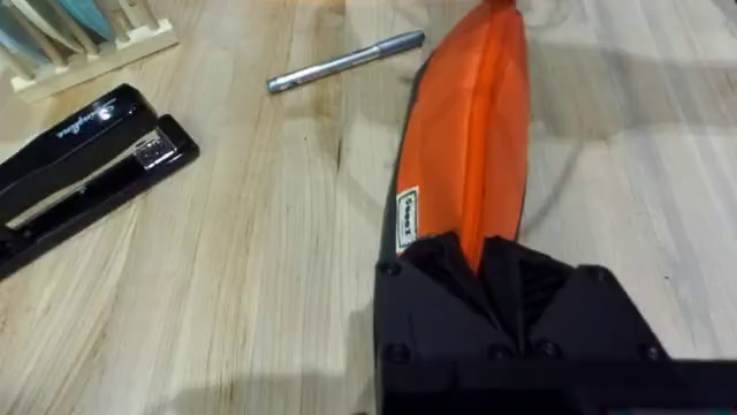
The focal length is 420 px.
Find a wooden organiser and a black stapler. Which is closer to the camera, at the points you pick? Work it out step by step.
Wooden organiser: pixel (144, 32), depth ≈ 34.3 cm
Black stapler: pixel (116, 148), depth ≈ 26.4 cm
Compare the depths: 26.4 < 34.3
Answer: black stapler
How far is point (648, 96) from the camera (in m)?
0.353
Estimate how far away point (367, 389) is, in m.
0.247
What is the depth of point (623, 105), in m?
0.348
